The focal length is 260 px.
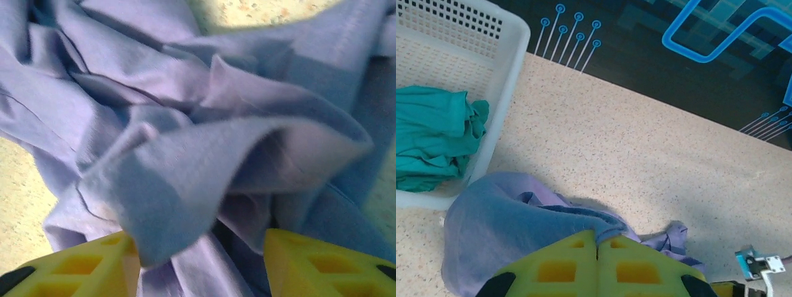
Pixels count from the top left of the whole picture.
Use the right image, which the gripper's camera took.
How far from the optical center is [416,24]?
45.4 cm

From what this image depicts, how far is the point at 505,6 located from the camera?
18.98 inches

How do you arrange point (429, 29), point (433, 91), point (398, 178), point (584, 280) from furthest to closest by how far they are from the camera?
point (429, 29), point (433, 91), point (398, 178), point (584, 280)

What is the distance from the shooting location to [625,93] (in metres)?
0.638

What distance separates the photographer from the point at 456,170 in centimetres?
35.2

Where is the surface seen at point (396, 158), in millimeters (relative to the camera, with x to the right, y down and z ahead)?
(-238, 12, 316)

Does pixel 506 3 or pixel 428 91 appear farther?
pixel 506 3

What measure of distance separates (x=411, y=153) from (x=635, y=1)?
0.426 m

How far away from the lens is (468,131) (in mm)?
359

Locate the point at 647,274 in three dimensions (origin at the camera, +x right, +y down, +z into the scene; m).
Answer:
(0.014, 0.034, 0.071)

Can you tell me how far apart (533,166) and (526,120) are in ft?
0.305

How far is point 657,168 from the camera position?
0.573 meters

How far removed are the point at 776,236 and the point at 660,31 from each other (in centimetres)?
55.6

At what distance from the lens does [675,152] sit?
0.618m

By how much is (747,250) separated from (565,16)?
0.492 meters

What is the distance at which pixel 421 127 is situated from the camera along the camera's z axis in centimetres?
33.1

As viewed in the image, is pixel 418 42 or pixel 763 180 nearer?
pixel 418 42

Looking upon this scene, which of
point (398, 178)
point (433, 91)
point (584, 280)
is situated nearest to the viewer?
point (584, 280)

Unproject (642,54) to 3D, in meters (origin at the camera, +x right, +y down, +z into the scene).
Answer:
(0.105, -0.200, 0.561)

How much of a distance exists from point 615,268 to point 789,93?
752 millimetres

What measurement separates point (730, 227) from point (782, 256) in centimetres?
15.9

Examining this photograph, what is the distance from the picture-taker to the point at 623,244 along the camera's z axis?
7.9cm

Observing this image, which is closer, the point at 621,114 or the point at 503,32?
the point at 503,32
